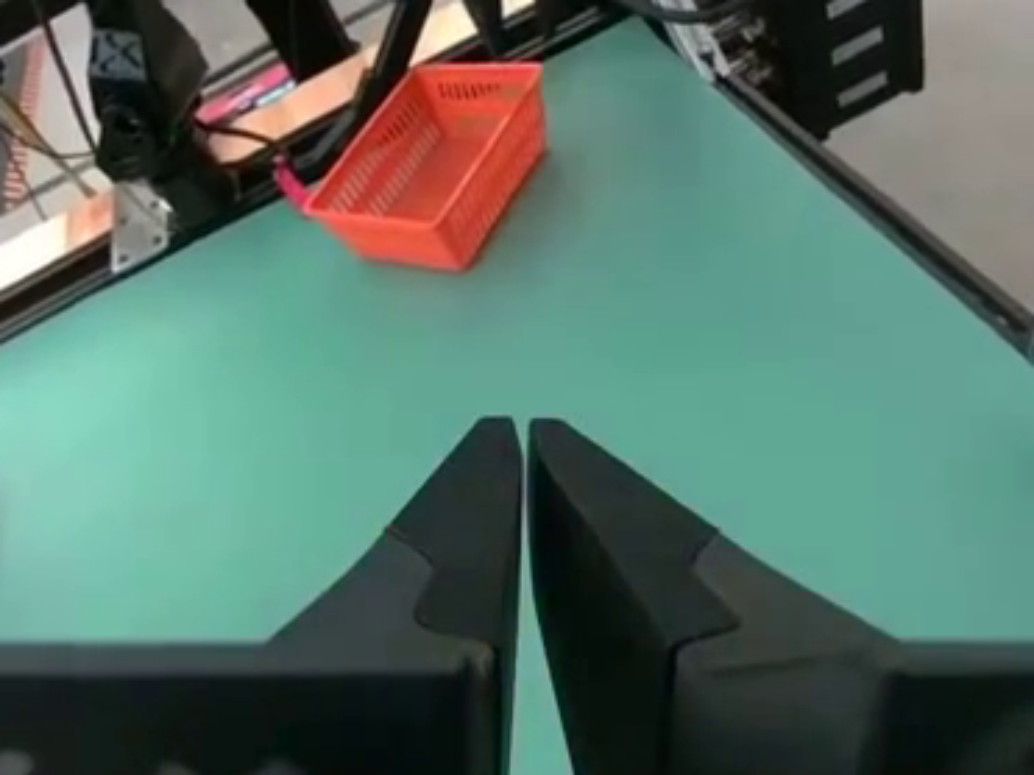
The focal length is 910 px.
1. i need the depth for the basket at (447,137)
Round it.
65 centimetres
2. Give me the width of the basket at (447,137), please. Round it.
16 centimetres
